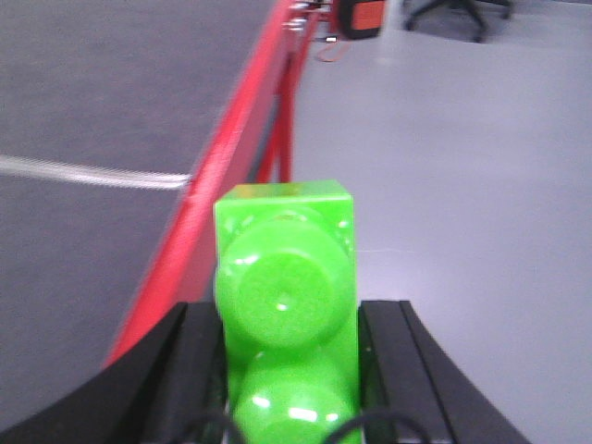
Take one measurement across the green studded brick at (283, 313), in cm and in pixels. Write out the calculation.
True size ≈ 3.1 cm
Edge pixels: (219, 315), (356, 311)
Size in the image = √((356 - 219)² + (315 - 311)²) = 137 px
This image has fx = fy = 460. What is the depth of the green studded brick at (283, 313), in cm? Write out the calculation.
Depth = focal length × true size / size in the image = 460 × 3.1 / 137 = 10.4 cm
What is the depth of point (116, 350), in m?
0.367
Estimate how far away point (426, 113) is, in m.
2.012
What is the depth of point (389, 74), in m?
2.236
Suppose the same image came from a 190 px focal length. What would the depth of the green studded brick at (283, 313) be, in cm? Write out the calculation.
Depth = focal length × true size / size in the image = 190 × 3.1 / 137 = 4.3 cm
